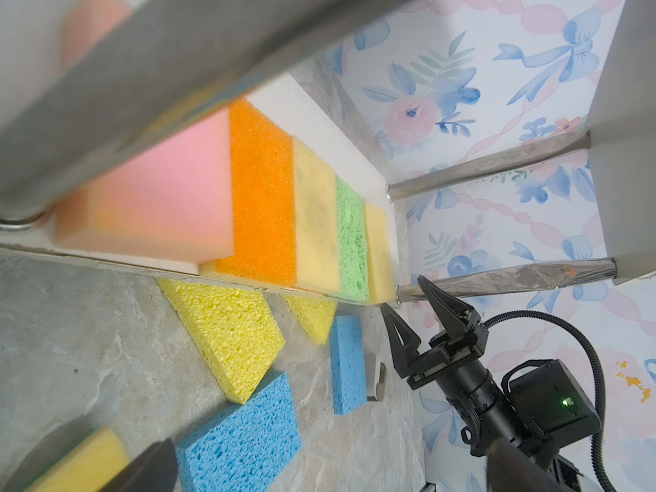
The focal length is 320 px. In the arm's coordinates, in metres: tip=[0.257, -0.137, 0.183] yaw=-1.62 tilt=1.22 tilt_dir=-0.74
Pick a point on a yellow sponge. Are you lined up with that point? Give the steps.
Yellow sponge: at (227, 317)
Where the gripper would land if lowered straight down: (61, 426)
Gap right in the picture: about 0.093 m
Gap up in the picture: about 0.071 m
Picture right, in the arm's axes = (cos(yaw), sin(yaw)) = (cos(-1.62), sin(-1.62)) = (-0.049, -0.999)
Picture up, in the arm's axes = (-sin(yaw), cos(yaw)) = (0.999, -0.049)
Move = gap right * picture right + gap up * picture up = 0.093 * (-0.049, -0.999) + 0.071 * (0.999, -0.049) = (0.066, -0.096) m
Goal = tip + move = (0.257, -0.137) + (0.066, -0.096) = (0.323, -0.233) m
Distance to move = sqrt(0.066^2 + (-0.096)^2) = 0.116 m
Lined up (within 0.02 m)? 0.116 >= 0.02, so no
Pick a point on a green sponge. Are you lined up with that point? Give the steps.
Green sponge: at (352, 237)
Where the gripper would land if lowered straight down: (61, 426)
Gap right in the picture: about 0.184 m
Gap up in the picture: about 0.158 m
Picture right, in the arm's axes = (cos(yaw), sin(yaw)) = (cos(-1.62), sin(-1.62)) = (-0.049, -0.999)
Picture up, in the arm's axes = (-sin(yaw), cos(yaw)) = (0.999, -0.049)
Move = gap right * picture right + gap up * picture up = 0.184 * (-0.049, -0.999) + 0.158 * (0.999, -0.049) = (0.149, -0.192) m
Goal = tip + move = (0.257, -0.137) + (0.149, -0.192) = (0.406, -0.329) m
Distance to move = sqrt(0.149^2 + (-0.192)^2) = 0.243 m
Lined up (within 0.02 m)? 0.243 >= 0.02, so no
